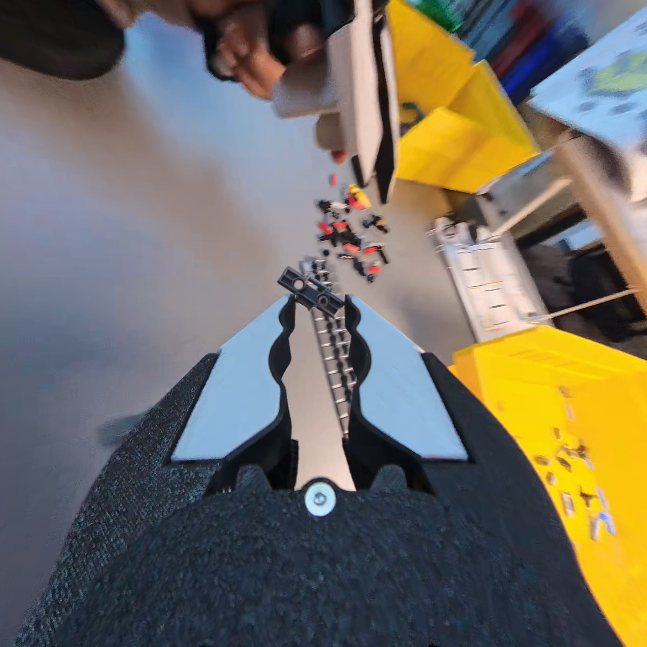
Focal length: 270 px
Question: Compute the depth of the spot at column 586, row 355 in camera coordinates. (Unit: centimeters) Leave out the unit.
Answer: 29.0

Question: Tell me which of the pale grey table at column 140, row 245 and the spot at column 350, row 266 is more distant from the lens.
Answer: spot at column 350, row 266

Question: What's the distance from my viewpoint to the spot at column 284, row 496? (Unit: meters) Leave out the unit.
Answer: 0.052

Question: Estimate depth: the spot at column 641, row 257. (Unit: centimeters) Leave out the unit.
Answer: 25.0

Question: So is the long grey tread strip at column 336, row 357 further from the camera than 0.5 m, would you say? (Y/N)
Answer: N

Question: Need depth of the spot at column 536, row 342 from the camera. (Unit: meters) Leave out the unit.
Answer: 0.250

